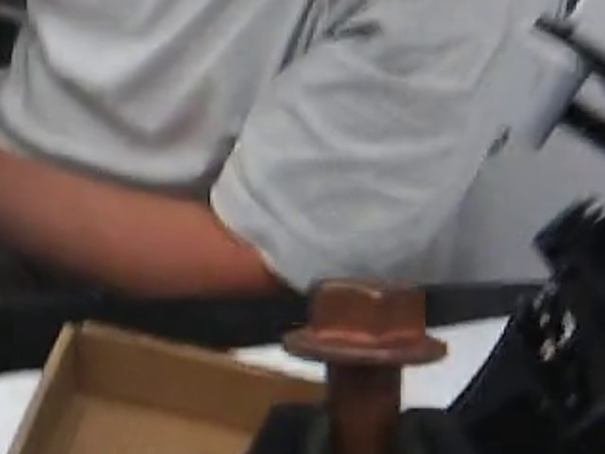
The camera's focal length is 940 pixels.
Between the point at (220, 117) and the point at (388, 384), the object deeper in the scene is the point at (220, 117).
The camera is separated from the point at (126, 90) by 64.2 centimeters.
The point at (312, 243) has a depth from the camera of 62.5 centimeters.
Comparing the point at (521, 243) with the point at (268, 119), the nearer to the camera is the point at (268, 119).
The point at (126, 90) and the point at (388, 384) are 55.7 centimeters apart.
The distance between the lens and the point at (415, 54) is 56.9 centimeters.
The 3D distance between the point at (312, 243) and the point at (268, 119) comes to 8.7 centimeters.
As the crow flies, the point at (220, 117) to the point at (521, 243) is 67.5 centimeters.
